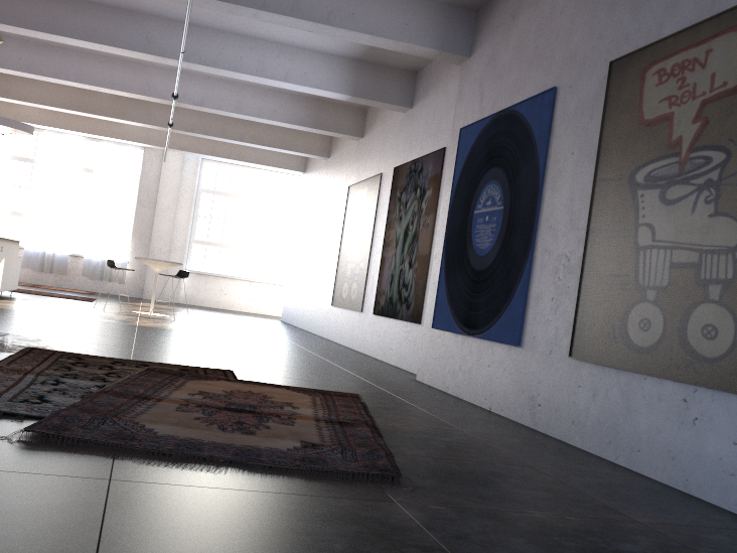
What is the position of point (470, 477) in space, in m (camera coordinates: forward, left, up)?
(4.30, -0.50, -0.98)

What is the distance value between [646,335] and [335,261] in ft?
35.3

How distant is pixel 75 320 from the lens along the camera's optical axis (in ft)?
37.0

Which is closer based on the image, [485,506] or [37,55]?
[485,506]

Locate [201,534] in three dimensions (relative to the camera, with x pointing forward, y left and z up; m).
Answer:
(2.75, 0.51, -0.79)

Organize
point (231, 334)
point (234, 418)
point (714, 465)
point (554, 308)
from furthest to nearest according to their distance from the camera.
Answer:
point (231, 334), point (554, 308), point (234, 418), point (714, 465)

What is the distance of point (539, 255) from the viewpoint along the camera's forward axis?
7010 millimetres

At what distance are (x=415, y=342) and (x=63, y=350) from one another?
431cm

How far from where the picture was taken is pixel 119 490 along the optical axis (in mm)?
3161

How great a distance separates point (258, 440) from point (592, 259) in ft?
9.47

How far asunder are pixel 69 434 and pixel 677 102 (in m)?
3.90

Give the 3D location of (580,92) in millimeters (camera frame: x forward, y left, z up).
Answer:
(6723, -1605, 1395)

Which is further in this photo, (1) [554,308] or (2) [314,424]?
(1) [554,308]

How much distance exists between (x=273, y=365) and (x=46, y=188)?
49.2ft

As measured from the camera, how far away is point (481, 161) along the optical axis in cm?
858

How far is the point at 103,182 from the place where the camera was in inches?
877

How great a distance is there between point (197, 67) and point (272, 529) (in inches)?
384

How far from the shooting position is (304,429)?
4.91 m

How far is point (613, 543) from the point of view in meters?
3.36

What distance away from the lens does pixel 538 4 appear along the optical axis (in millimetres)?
7799

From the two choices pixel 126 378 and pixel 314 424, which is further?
pixel 126 378

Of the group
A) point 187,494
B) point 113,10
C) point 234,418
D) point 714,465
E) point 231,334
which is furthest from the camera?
point 231,334

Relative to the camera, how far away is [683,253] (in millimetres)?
5068
